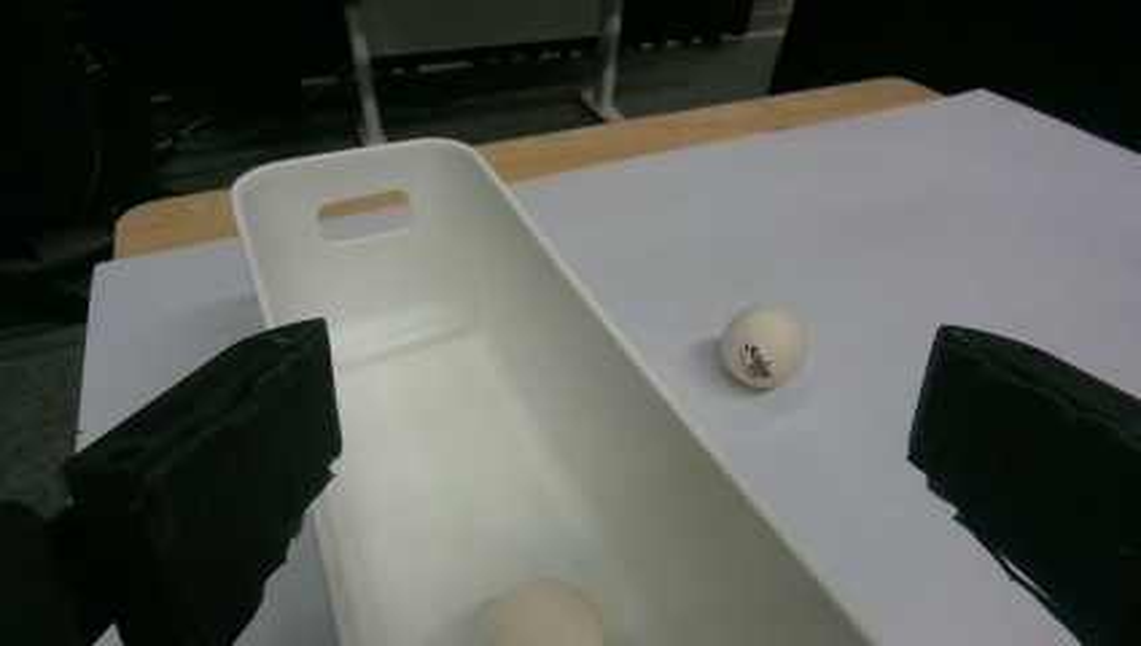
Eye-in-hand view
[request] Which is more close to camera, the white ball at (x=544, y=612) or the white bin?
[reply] the white ball
